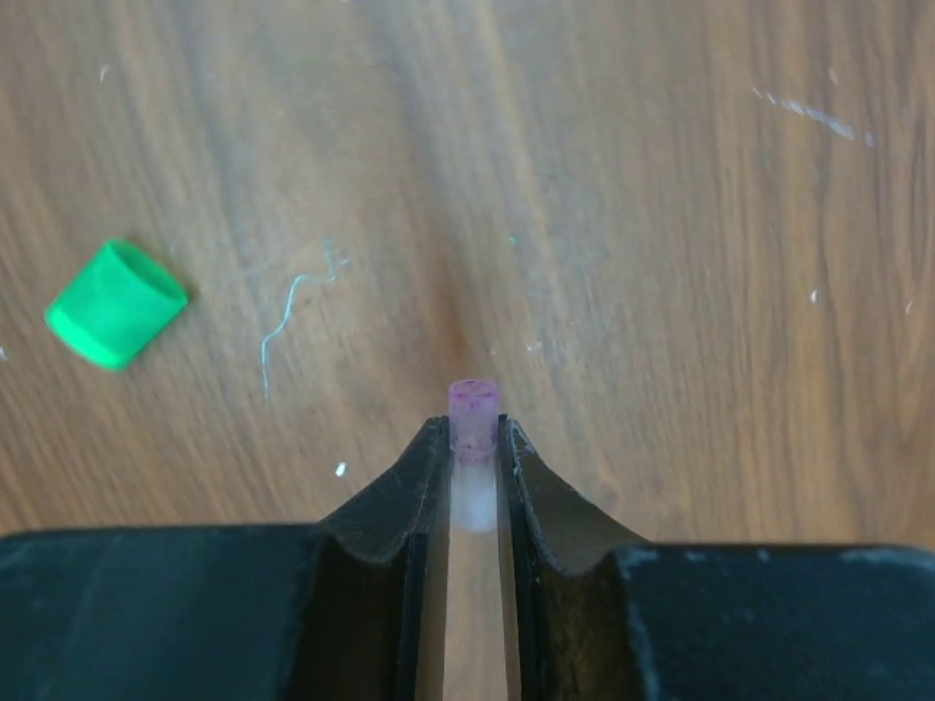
Is the green cap @ (124,298)'s width bigger than 0.07m? Reply YES or NO.
Answer: NO
How far is the green cap @ (124,298) from me, looking through this camera? (Unit: metres)
Answer: 0.162m
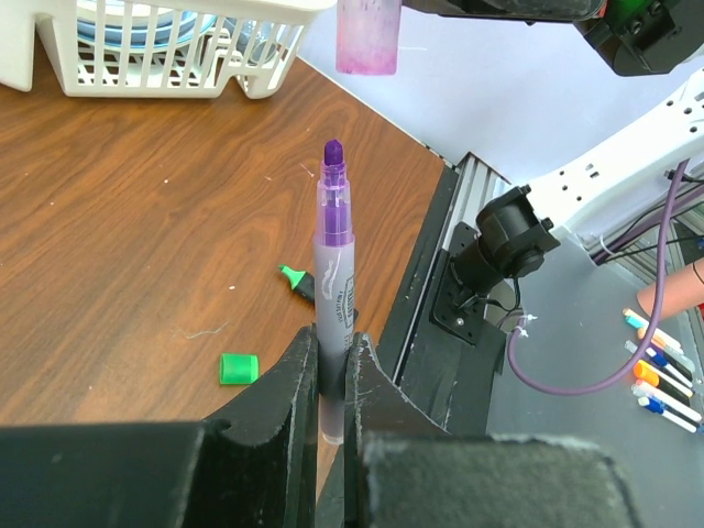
How far is the green cap @ (238,369) from me, looking through this camera? (Unit: metres)
Answer: 0.368m
